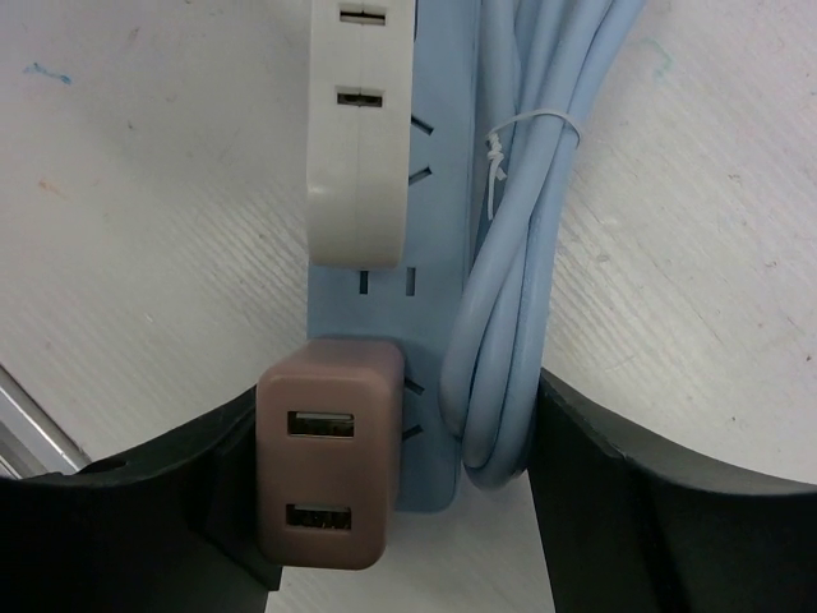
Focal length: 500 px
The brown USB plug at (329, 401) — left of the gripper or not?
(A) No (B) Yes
(B) Yes
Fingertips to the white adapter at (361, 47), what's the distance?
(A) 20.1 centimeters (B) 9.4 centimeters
(B) 9.4 centimeters
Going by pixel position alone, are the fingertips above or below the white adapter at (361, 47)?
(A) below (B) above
(A) below
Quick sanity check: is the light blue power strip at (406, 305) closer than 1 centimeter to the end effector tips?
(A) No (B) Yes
(A) No
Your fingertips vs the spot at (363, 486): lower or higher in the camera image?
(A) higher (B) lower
(A) higher
